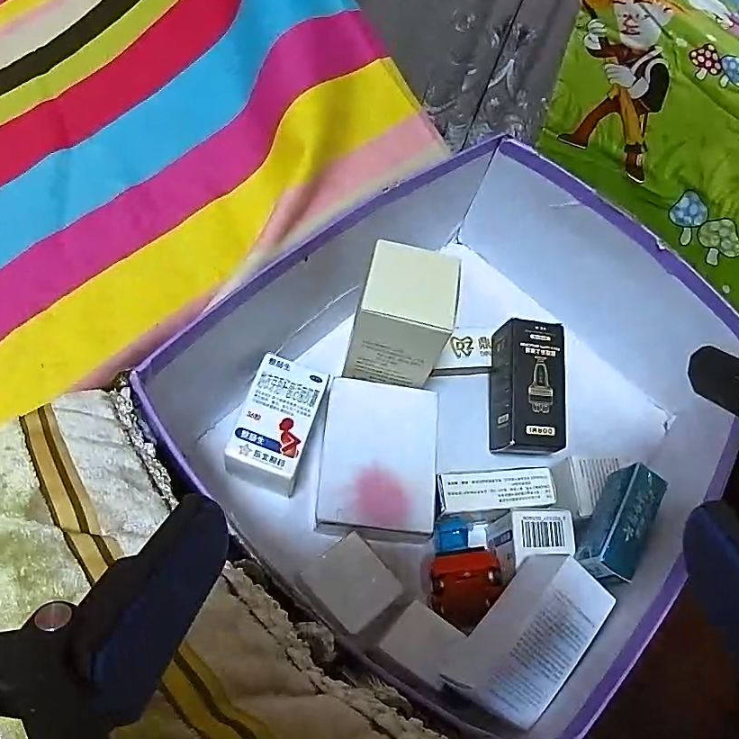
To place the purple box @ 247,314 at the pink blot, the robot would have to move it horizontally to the right in the image.
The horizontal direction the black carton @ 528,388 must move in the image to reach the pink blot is left.
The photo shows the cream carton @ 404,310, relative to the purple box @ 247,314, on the right.
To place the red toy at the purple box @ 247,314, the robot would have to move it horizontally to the left in the image.
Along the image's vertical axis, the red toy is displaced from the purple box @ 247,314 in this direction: down.
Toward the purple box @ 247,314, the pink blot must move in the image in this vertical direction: up.
